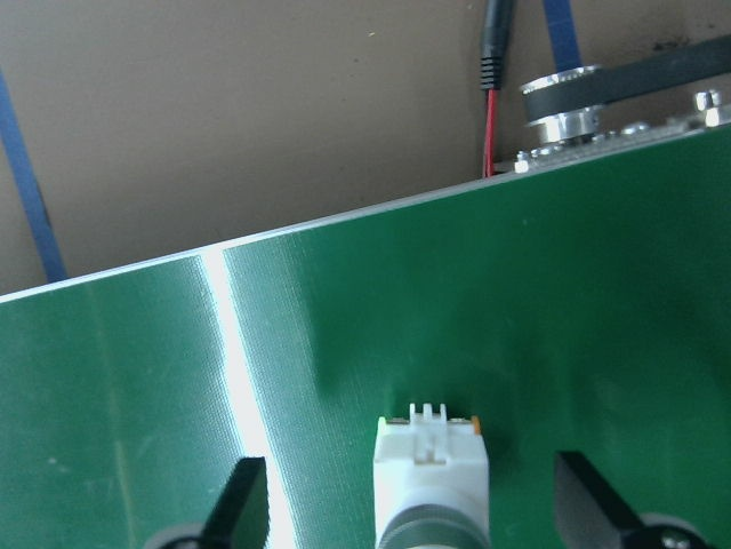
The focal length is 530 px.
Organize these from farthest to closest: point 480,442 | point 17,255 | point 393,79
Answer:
point 17,255
point 393,79
point 480,442

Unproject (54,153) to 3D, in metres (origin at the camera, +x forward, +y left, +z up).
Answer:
(0.239, 0.143, 0.054)

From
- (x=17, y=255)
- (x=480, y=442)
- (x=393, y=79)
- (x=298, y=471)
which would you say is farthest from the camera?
(x=17, y=255)

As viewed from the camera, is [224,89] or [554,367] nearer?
[554,367]

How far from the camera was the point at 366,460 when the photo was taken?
0.176 meters

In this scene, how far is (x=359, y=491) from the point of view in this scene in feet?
0.583

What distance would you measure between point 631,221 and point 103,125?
217 mm

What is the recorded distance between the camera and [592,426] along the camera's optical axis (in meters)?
0.166

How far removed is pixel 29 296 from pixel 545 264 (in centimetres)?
16.9

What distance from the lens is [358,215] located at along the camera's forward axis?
163mm

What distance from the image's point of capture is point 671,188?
15.2cm

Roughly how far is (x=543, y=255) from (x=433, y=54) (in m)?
0.106

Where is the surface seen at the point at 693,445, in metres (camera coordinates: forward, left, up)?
(0.163, -0.101, -0.053)

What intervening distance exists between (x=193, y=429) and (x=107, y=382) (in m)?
0.033

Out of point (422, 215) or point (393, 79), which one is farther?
point (393, 79)

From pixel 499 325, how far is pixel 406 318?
0.029m

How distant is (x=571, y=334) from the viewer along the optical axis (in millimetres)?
162

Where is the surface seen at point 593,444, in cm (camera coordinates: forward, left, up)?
(16.7, -7.1, -5.4)

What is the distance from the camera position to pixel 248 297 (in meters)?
0.171

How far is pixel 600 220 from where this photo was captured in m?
0.155

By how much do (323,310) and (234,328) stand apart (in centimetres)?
3.0

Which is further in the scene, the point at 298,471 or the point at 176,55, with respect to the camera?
the point at 176,55

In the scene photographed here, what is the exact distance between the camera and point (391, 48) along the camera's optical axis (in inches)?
8.60
